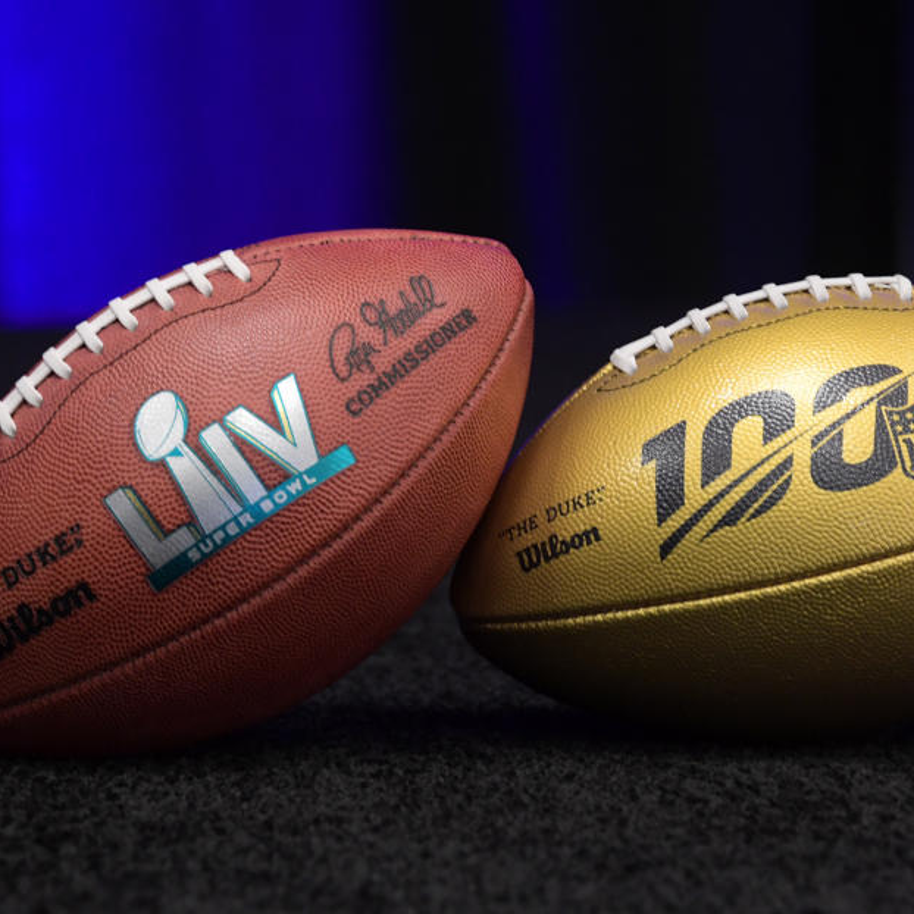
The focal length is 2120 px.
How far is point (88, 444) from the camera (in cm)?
74.7
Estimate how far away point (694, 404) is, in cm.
78.0
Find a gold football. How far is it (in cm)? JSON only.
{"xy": [811, 509], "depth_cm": 75.4}
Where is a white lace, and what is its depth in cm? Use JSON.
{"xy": [739, 309], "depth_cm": 81.2}
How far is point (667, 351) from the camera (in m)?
0.810
